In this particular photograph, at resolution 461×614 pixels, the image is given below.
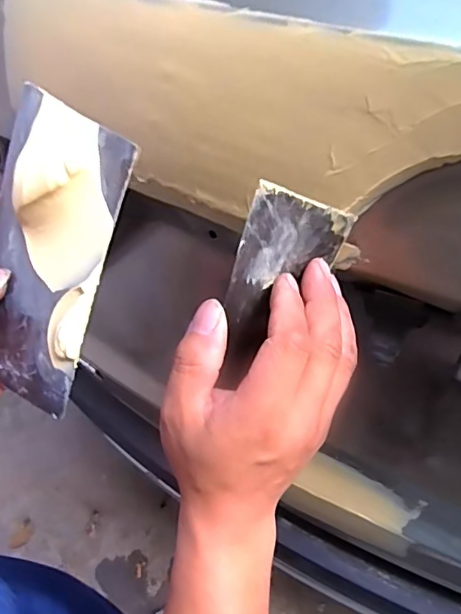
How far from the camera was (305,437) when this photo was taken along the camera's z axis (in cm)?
22.7

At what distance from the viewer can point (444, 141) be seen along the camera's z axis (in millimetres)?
229

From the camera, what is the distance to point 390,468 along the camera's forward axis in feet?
1.380

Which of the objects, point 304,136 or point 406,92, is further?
point 304,136

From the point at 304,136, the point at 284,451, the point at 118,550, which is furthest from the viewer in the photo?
the point at 118,550

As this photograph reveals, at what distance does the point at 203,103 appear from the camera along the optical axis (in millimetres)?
285

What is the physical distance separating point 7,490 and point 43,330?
143.5 centimetres

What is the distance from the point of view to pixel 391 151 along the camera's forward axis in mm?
241

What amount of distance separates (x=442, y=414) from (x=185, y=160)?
9.98 inches

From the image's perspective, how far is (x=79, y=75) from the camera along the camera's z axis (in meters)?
0.325

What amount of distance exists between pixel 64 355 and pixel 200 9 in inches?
6.83

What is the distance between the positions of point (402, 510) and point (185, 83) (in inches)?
15.27

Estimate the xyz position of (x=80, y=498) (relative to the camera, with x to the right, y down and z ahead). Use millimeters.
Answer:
(-454, 589, 1404)

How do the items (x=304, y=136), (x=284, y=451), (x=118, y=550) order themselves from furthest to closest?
(x=118, y=550) → (x=304, y=136) → (x=284, y=451)

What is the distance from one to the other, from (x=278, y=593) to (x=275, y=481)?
1.123 metres

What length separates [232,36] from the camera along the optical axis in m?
0.264

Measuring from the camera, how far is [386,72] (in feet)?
0.761

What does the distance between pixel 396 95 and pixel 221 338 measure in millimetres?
127

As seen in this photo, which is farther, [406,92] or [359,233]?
[359,233]

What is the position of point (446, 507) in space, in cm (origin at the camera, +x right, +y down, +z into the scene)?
(19.8, 18.4, 40.5)

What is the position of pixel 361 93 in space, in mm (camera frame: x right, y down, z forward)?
(58, -86, 239)

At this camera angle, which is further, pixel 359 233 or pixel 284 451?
pixel 359 233

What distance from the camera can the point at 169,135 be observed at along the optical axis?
0.304 metres
